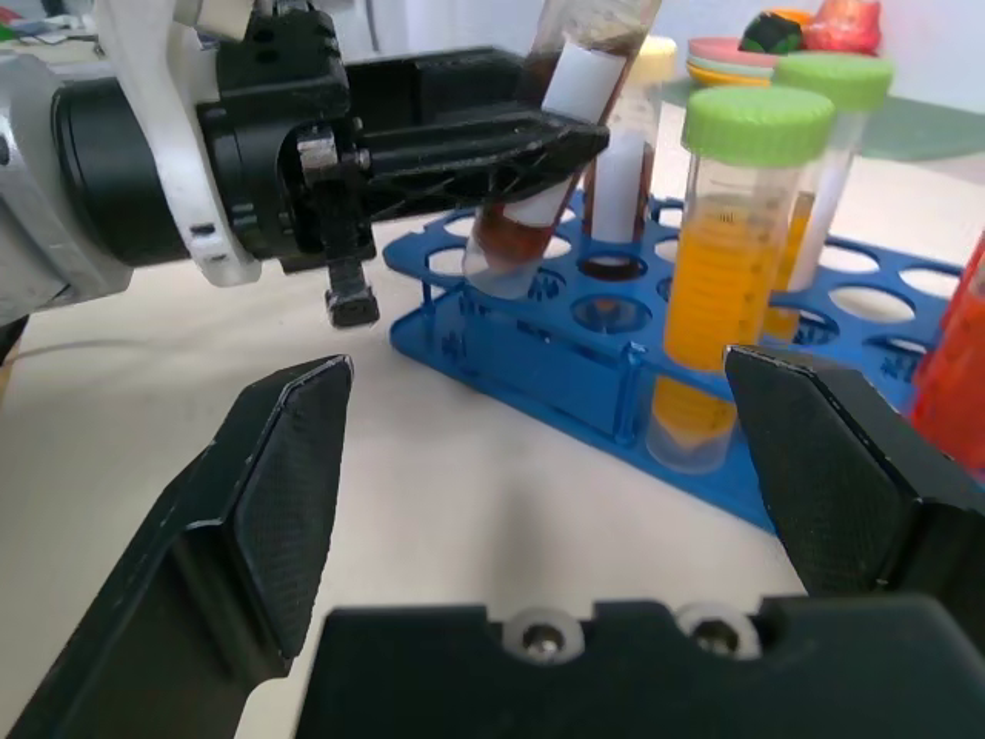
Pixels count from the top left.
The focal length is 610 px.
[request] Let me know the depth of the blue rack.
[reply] 0.203 m
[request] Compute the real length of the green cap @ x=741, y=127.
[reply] 0.035 m
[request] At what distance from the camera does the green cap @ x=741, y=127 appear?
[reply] 0.140 m
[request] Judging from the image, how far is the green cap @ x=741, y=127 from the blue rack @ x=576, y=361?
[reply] 0.087 m
